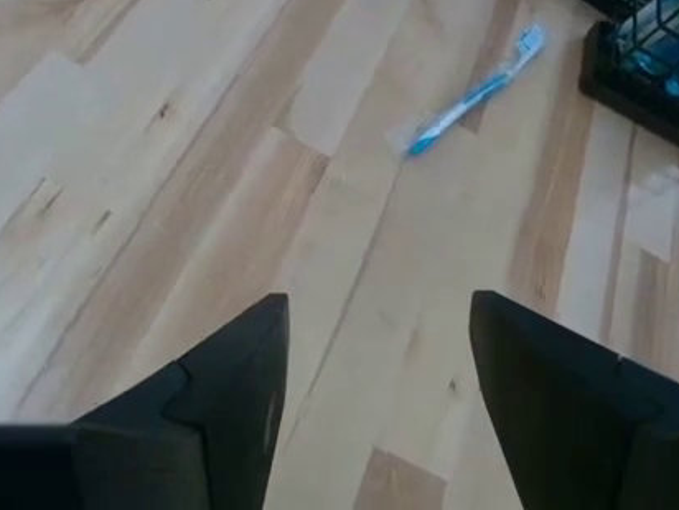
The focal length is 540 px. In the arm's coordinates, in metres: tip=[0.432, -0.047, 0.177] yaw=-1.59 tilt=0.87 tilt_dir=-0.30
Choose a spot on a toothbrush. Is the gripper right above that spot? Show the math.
Toothbrush: at (534, 38)
Going straight down, the gripper lands at: (242, 418)
Gap right in the image ≈ 0.216 m
Gap up in the image ≈ 0.305 m
Image right, in the arm's axes = (cos(yaw), sin(yaw)) = (cos(-1.59), sin(-1.59)) = (-0.019, -1.000)
Image up, in the arm's axes = (-sin(yaw), cos(yaw)) = (1.000, -0.019)
Move = gap right × image right + gap up × image up = 0.216 × (-0.019, -1.000) + 0.305 × (1.000, -0.019) = (0.301, -0.222) m
Target = tip + move = (0.432, -0.047) + (0.301, -0.222) = (0.733, -0.269) m
Length of the move = √(0.301² + (-0.222)²) = 0.374 m
Lined up (within 0.02 m)? 0.374 ≥ 0.02, so no
